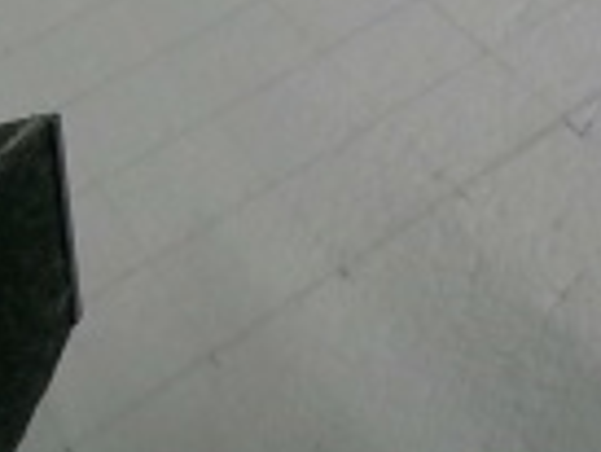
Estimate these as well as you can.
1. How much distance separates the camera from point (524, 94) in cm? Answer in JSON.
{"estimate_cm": 16.4}
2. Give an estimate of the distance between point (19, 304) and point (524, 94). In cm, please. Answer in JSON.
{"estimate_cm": 10.2}
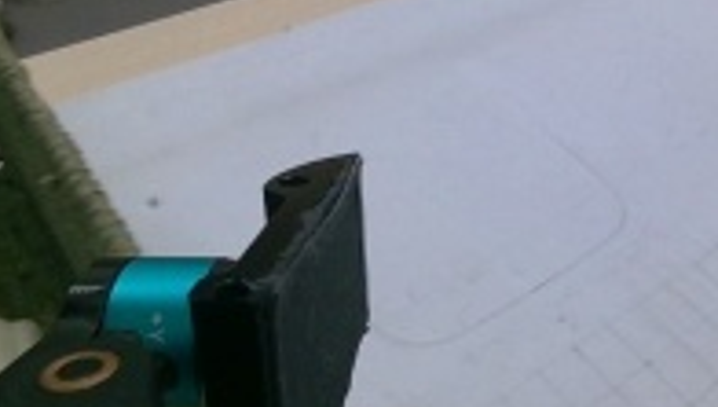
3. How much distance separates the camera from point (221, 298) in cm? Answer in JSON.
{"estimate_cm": 7.5}
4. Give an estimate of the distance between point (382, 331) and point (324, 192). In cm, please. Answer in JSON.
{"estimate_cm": 24.1}
